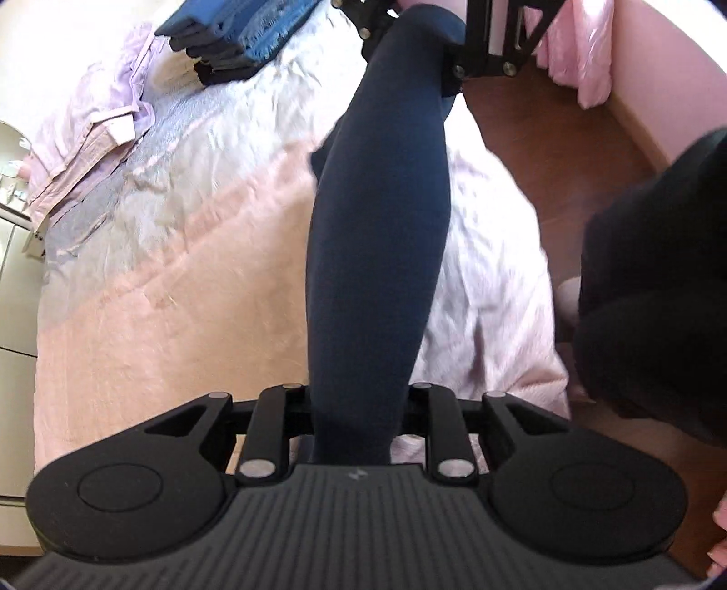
nearer the camera, the surface at column 342, row 443 or the surface at column 304, row 48 ... The surface at column 342, row 443.
the surface at column 469, row 368 observed depth ... 249 mm.
Euclidean distance the surface at column 342, row 443 to the surface at column 297, row 257 ... 285 mm.
distant one of the surface at column 348, row 86, the surface at column 72, row 327 ... The surface at column 72, row 327.
est. distance the surface at column 69, row 282 to the surface at column 72, row 327 ... 189 mm.
extra camera distance the surface at column 69, row 282 compared to the surface at column 297, row 257 ... 402 mm.
straight-line distance the surface at column 304, row 48 to the surface at column 469, row 368 ... 597 mm.
